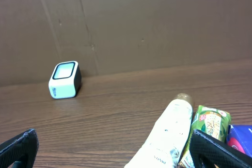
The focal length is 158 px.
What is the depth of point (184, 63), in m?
0.590
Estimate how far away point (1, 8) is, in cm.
59.6
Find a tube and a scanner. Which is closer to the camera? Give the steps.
Tube: at (167, 136), depth ~ 26.8 cm
Scanner: at (64, 80), depth ~ 51.5 cm
Depths: 26.8 < 51.5
Answer: tube
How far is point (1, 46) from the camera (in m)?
0.670
